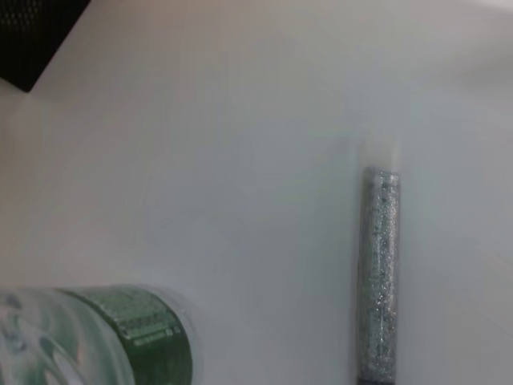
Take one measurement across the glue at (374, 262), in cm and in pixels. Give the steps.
Actual size ≈ 1.5 cm
Endpoints: (359, 262), (397, 263)
Size in pixels = sqrt((397 - 359)^2 + (263 - 262)^2) = 38 px
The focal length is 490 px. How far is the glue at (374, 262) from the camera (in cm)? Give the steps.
Depth = focal length * actual size / size in pixels = 490 * 1.5 / 38 = 19.3 cm
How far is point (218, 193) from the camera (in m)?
0.211
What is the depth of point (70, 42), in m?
0.234
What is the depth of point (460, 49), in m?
0.207
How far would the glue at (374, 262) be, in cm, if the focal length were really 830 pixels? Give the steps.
Depth = focal length * actual size / size in pixels = 830 * 1.5 / 38 = 32.8 cm
